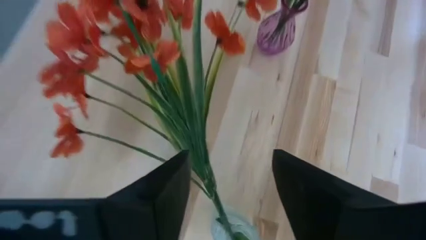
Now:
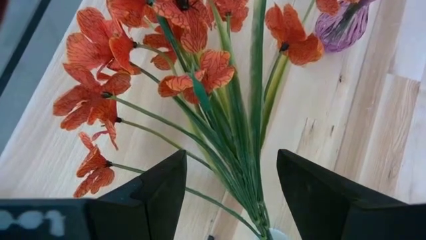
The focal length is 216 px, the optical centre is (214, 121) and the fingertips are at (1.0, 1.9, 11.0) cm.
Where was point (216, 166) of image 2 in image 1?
[171, 135]
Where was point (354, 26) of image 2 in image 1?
[285, 34]
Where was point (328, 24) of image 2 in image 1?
[266, 31]
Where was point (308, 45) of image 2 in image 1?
[234, 40]
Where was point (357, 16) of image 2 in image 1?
[287, 26]
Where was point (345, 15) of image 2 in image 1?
[278, 25]
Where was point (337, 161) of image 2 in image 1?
[277, 143]
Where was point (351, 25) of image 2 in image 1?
[283, 33]
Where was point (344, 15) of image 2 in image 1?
[277, 25]
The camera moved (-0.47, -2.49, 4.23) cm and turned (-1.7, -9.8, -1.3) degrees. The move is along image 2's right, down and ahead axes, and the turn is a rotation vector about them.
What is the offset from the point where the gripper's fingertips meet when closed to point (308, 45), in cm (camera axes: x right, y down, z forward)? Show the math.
In image 1: (234, 40)
Lens distortion: small
Corrected for the turn = (234, 40) rotated by (1.7, 9.8, 1.3) degrees = (275, 31)
Shift in x = 275 - 308 = -33 px
Pixels from centre = 275 - 214 = 61 px
Depth = (focal length * move right - pixels from centre * move ahead) / shift = (216 * (-0.47) - 61 * 4.23) / (-33) = (-101.52 - 258.03) / (-33) = -359.55 / (-33) = 10.9 cm
Right of the camera = (x - centre x) * depth / focal length = (308 - 214) * 10.9 / 216 = 4.7 cm
Down from the camera = (y - centre y) * depth / focal length = (45 - 121) * 10.9 / 216 = -3.8 cm
From the fingertips = (right, down, depth) - fingertips = (4.7, -3.8, 10.9) - (1.0, 1.9, 11.0) = (3.7, -5.7, -0.1) cm
Would the fingertips close on that exact spot? no
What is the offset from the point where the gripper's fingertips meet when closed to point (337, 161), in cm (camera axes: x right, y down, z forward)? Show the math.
In image 1: (277, 143)
Lens distortion: small
Corrected for the turn = (277, 143) rotated by (1.7, 9.8, 1.3) degrees = (319, 140)
Shift in y = 140 - 161 = -21 px
Pixels from centre = 140 - 121 = 19 px
Depth = (focal length * move down - pixels from centre * move ahead) / shift = (216 * (-2.49) - 19 * 4.23) / (-21) = (-537.84 - 80.37) / (-21) = -618.21 / (-21) = 29.4 cm
Right of the camera ~ 16.9 cm
Down from the camera ~ 5.4 cm
From the fingertips = (right, down, depth) - fingertips = (16.9, 5.4, 29.4) - (1.0, 1.9, 11.0) = (15.9, 3.5, 18.4) cm
Would the fingertips close on that exact spot? no
